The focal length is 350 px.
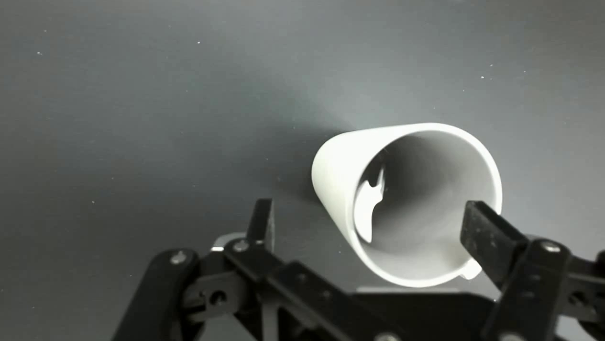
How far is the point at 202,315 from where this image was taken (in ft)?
0.373

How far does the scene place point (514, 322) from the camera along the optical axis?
0.074 meters

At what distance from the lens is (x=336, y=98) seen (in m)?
0.292

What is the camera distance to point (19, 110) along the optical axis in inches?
9.91

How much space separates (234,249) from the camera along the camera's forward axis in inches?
4.44

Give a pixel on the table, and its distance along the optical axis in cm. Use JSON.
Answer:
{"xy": [140, 118], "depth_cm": 26.7}

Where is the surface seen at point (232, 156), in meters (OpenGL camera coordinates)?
(-0.057, 0.011, -0.283)

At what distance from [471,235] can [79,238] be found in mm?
274

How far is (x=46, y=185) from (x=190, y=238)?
0.111m

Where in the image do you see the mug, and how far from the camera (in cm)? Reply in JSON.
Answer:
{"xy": [337, 167], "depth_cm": 20.9}

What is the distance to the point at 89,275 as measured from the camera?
27.6cm

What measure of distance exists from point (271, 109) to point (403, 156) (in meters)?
0.113

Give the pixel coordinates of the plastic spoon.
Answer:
(366, 209)

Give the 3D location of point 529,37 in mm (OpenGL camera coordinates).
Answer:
(203, 119, -314)

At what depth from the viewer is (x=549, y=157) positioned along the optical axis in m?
0.336

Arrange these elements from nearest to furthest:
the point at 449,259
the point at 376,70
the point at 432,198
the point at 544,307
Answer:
the point at 544,307 < the point at 449,259 < the point at 432,198 < the point at 376,70

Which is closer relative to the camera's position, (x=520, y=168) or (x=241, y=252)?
(x=241, y=252)

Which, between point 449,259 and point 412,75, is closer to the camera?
point 449,259

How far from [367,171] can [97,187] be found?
214 millimetres

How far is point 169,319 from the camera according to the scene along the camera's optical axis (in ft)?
0.277
